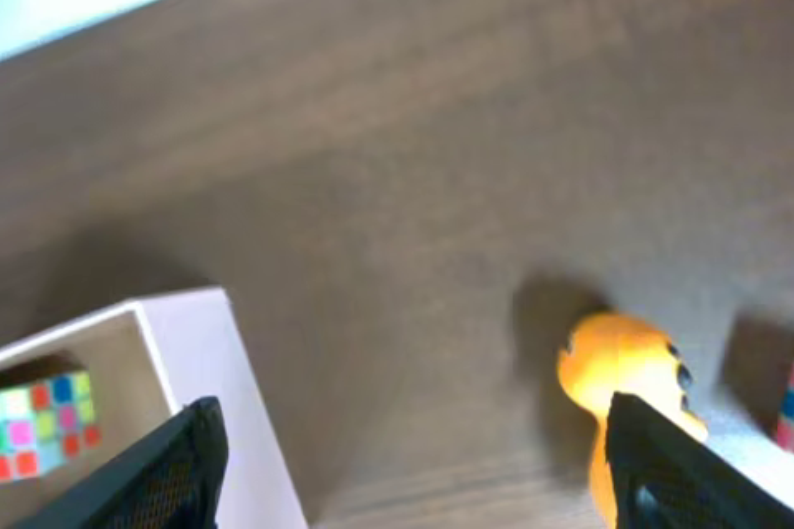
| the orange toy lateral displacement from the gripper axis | right: 11.9 cm |
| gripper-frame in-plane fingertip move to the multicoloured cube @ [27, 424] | left: 23.8 cm / down: 18.0 cm |
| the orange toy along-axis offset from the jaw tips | 17.0 cm |
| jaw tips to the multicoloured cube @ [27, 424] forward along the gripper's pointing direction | 18.1 cm |
